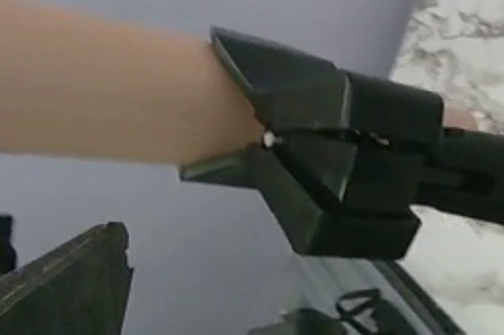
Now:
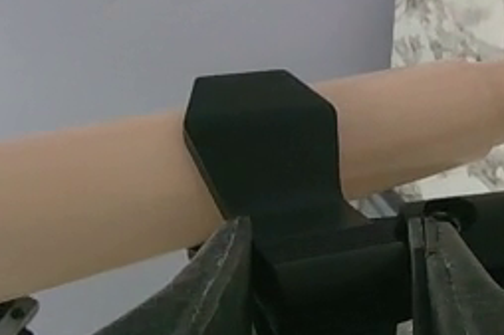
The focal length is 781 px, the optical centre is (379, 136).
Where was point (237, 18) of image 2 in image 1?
[253, 26]
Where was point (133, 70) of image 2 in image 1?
hidden
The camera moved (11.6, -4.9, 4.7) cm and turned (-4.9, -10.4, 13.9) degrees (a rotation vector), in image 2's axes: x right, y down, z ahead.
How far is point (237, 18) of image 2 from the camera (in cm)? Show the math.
Match in image 1: (253, 26)
Lens distortion: small
With the camera's turn undone = (253, 26) rotated by (4.9, 10.4, -13.9) degrees = (363, -24)
Shift in x = 363 − 237 = 126 px
Pixels from centre = 363 − 379 = -16 px
Depth = (focal length × move right − pixels from centre × move ahead) ÷ shift = (781 × 11.6 − (-16) × 4.7) ÷ 126 = (9059.6 − (-75.2)) ÷ 126 = 9134.8 ÷ 126 = 72.5 cm
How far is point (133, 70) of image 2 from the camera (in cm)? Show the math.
Match in image 1: hidden, so can't triangulate
Estimated depth ≈ 71.2 cm
